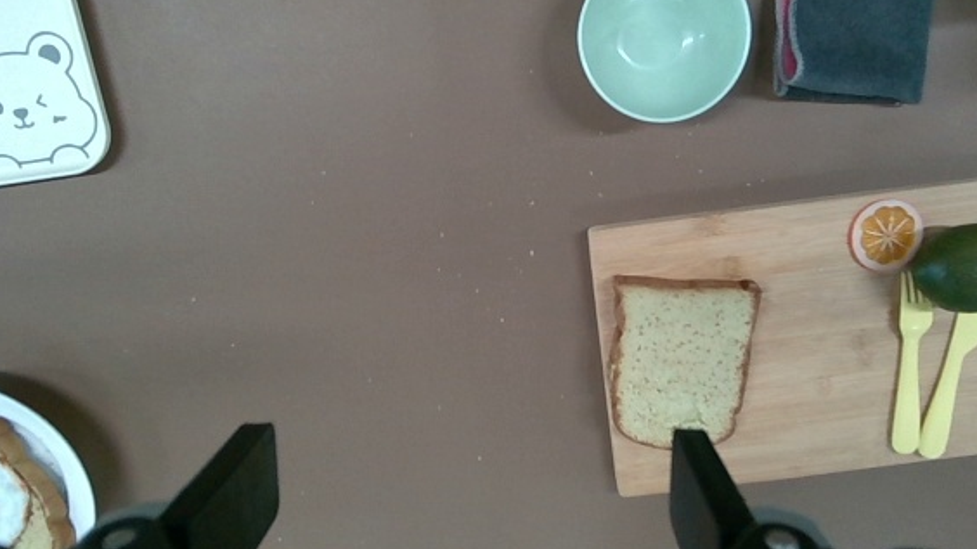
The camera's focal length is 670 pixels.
Measure the gap from the fingertips to the green bowl at pixel (664,28). [cm]
Answer: Around 40.3 centimeters.
What lateral offset do the fingertips have to make up to be aligned with the crust at pixel (621,283)? [cm]
Answer: Right by 9.0 centimeters.
You're trying to reach the slice at pixel (679,361). Move left or right?
Answer: Right.
How far forward along the gripper's pointing direction does the slice at pixel (679,361) sit relative to the gripper's fingertips? [cm]
Answer: Around 35.8 centimeters.
